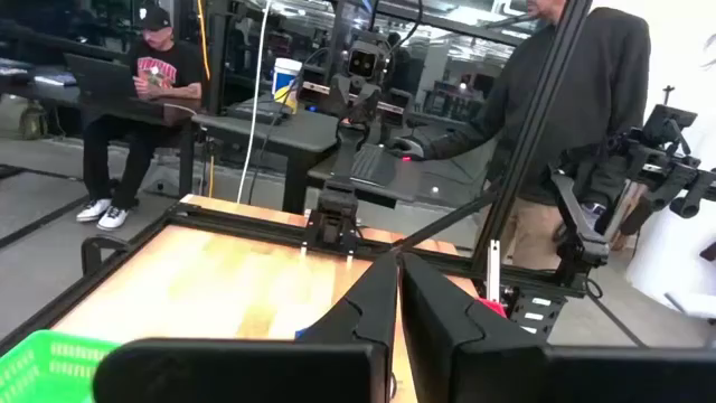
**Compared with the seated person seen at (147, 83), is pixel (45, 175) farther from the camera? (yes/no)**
yes

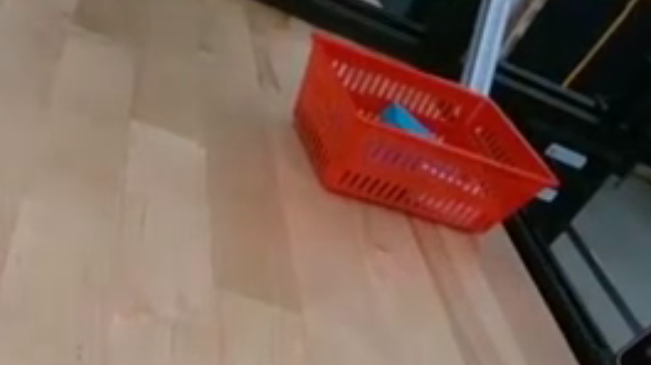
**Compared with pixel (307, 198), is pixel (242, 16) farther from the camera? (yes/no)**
yes

